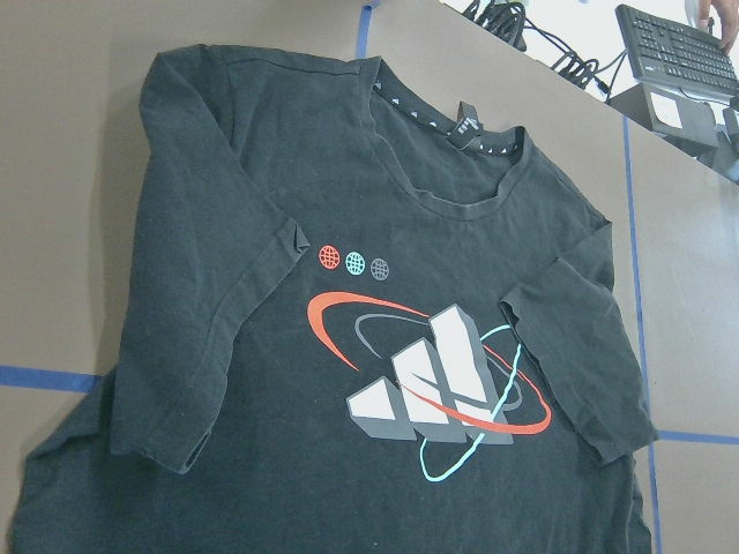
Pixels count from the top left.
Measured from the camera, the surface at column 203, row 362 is 310 mm away.
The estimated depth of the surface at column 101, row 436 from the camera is 289 mm.
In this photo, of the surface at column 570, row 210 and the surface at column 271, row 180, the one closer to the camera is the surface at column 271, row 180.
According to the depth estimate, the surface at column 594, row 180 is 627 mm from the camera.
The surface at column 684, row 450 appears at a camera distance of 615 mm.
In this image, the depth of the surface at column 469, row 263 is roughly 478 mm.
